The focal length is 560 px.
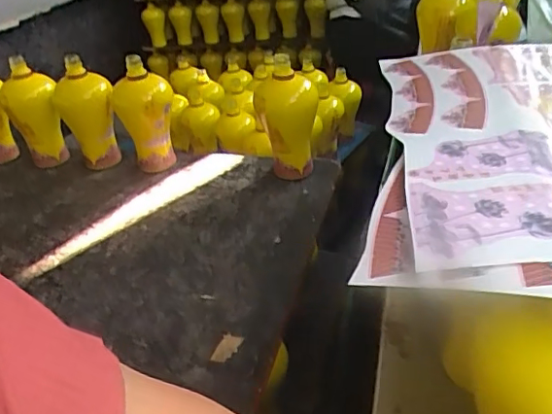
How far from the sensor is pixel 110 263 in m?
0.819

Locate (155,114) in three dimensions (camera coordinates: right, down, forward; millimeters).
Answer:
(-195, -150, 900)

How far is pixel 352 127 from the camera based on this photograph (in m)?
1.457

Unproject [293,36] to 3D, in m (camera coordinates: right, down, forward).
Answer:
(0.053, -0.537, 1.757)

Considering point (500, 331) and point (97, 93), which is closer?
point (500, 331)

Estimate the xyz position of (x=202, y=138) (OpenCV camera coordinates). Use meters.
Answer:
(-0.176, -0.165, 1.341)

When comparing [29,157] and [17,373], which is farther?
[29,157]

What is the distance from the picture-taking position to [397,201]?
408mm

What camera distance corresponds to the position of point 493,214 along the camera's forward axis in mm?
362

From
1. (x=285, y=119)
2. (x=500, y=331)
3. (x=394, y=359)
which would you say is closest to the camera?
(x=500, y=331)

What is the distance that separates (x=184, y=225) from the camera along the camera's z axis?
86.6 centimetres

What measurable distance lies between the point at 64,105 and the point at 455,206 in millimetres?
739

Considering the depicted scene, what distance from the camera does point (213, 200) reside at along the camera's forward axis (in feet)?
2.967

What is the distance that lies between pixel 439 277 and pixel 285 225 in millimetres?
527

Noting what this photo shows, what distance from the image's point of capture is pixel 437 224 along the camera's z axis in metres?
0.364

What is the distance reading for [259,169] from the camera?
972mm

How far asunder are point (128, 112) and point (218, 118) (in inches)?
15.97

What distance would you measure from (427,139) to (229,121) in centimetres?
84.5

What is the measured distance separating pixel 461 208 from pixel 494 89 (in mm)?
196

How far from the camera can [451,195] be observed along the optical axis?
39.0 cm

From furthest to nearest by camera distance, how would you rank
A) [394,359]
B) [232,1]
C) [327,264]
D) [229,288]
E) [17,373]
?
1. [232,1]
2. [327,264]
3. [229,288]
4. [394,359]
5. [17,373]

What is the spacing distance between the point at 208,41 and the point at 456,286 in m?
1.692

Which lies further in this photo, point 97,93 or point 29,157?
point 29,157
